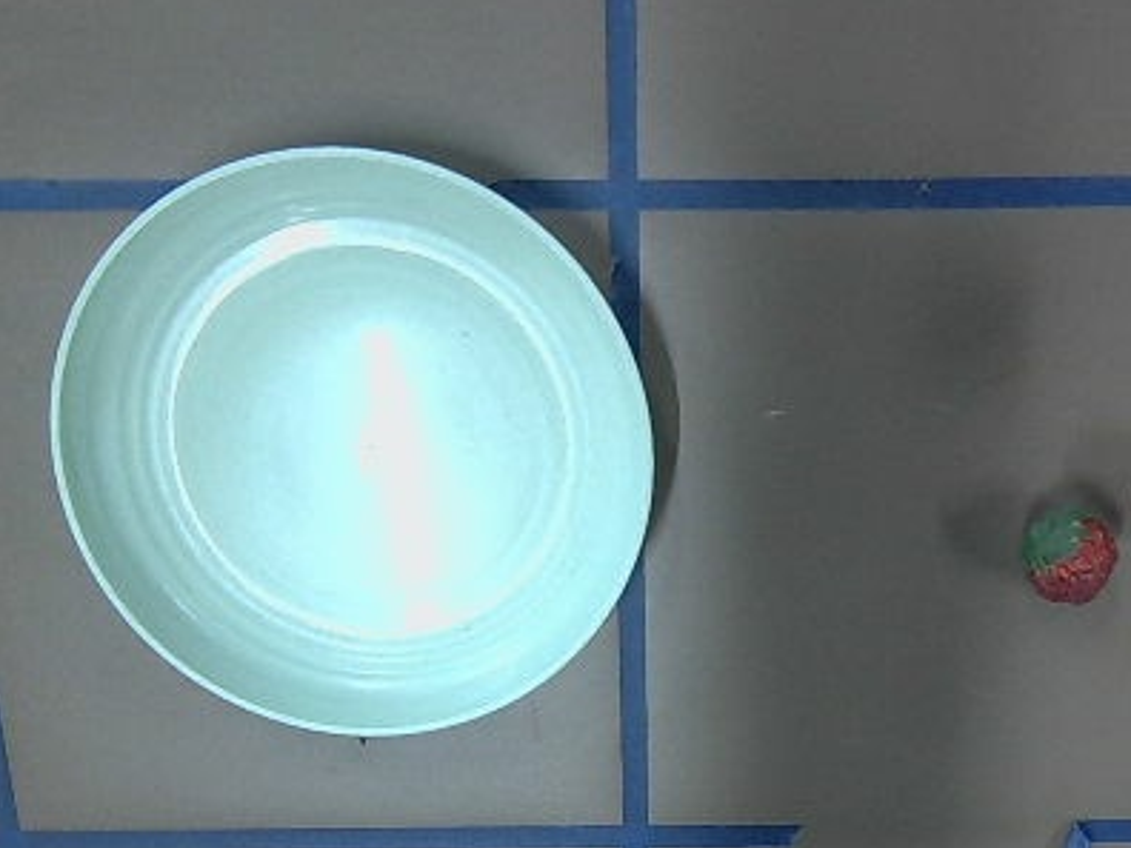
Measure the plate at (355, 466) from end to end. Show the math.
Physical span ~ 19.5 cm
Endpoints: (52, 442), (649, 442)
Span in the image = 649 - 52 = 597 px
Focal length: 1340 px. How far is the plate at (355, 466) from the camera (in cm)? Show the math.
Depth = focal length * physical span / span in the image = 1340 * 19.5 / 597 = 43.8 cm
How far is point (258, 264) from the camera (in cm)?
43.9
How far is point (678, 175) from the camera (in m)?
0.441
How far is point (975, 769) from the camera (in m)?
0.505
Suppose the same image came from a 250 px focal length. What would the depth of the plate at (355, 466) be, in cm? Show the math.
Depth = focal length * physical span / span in the image = 250 * 19.5 / 597 = 8.2 cm
